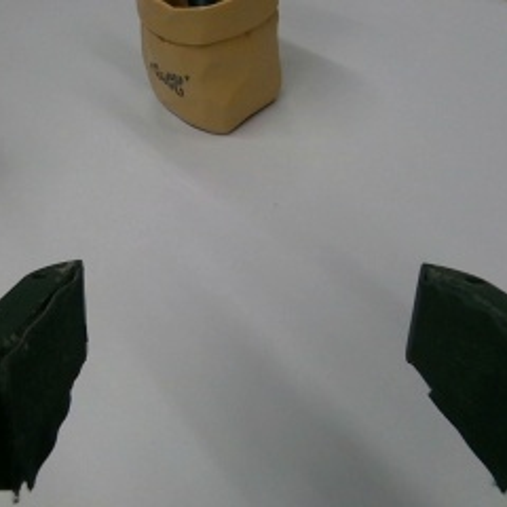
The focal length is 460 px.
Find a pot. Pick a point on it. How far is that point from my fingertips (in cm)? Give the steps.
Where the fingertips would meet: at (238, 288), depth ≈ 11.2 cm
Pot: at (210, 64), depth ≈ 23.4 cm
Ahead = object depth − fingertip depth = 23.4 − 11.2 = 12.2 cm
Right of the fingertips ≈ -0.4 cm
Down from the fingertips ≈ -10.6 cm
Straight-line distance = √(ahead² + right² + down²) = √(12.2² + (-0.4)² + (-10.6)²) = 16.2 cm
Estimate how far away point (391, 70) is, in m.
0.273
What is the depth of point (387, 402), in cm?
17.2
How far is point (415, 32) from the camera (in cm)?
29.3
